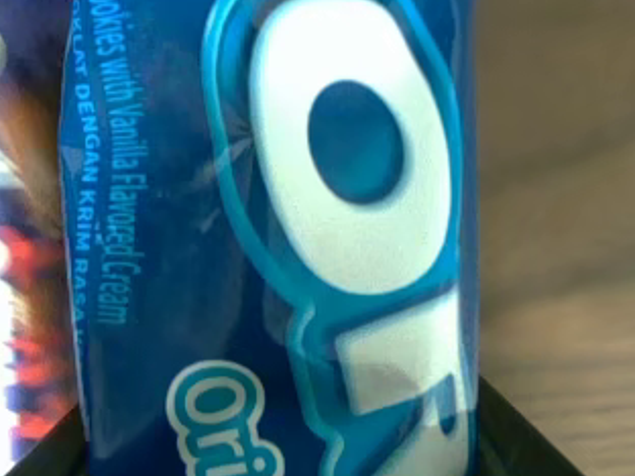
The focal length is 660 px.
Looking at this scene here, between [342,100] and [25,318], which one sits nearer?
[342,100]

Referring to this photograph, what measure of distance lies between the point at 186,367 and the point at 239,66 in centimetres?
3.0

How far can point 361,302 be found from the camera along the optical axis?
66 millimetres

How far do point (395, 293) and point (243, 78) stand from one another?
0.086 ft

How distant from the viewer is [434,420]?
69mm

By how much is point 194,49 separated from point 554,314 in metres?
0.093

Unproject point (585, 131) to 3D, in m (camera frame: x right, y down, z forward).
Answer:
(0.048, -0.019, 0.121)

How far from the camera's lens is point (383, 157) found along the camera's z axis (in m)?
0.067

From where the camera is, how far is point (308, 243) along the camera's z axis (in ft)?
0.213

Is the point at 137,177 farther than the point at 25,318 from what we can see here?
No

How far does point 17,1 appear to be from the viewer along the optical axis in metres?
0.092

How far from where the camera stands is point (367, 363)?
0.219 ft

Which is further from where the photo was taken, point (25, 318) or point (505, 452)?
point (25, 318)

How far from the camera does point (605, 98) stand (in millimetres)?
119

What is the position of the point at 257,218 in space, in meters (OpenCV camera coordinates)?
(-0.006, -0.002, 0.064)

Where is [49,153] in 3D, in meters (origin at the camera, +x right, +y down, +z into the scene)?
(-0.041, -0.013, 0.099)

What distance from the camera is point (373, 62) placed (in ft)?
0.216

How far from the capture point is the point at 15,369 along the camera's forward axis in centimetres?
10.4

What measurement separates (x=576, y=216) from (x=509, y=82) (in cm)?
2.8
